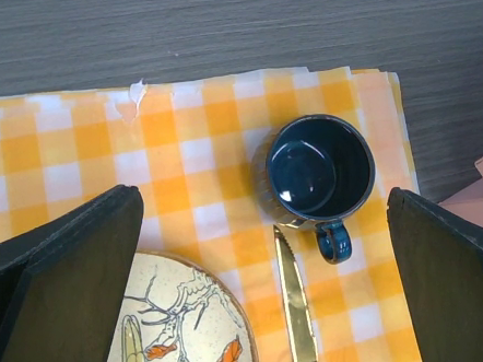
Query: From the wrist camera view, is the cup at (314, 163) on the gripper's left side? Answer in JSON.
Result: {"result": false}
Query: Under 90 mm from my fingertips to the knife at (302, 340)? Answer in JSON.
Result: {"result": false}
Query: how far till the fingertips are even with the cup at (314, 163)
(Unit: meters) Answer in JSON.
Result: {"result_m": 0.13}
